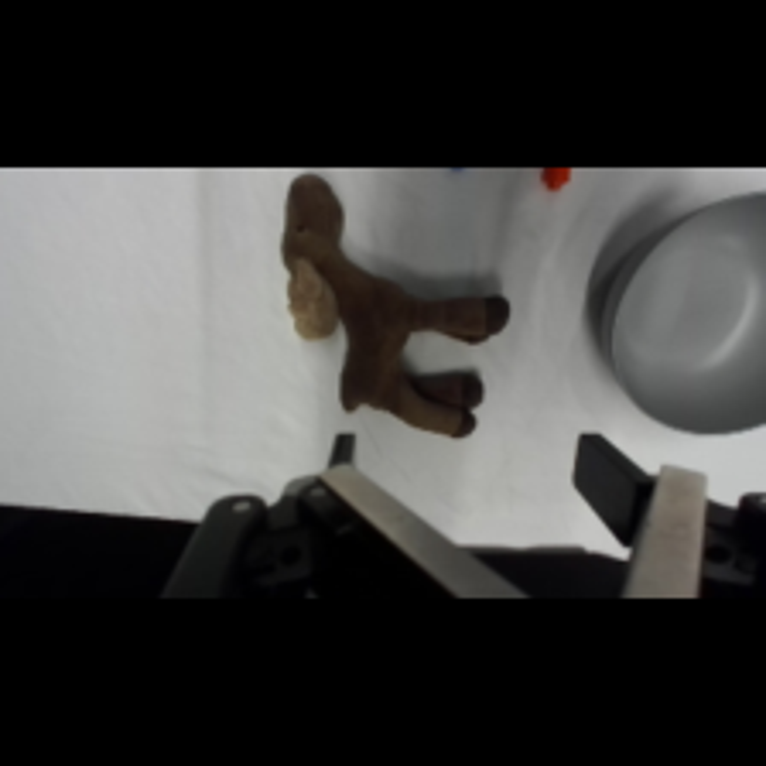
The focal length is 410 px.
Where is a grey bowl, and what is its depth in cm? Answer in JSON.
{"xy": [685, 316], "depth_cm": 34.7}
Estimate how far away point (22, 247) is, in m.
0.352
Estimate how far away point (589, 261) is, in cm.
34.0
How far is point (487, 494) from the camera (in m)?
0.418
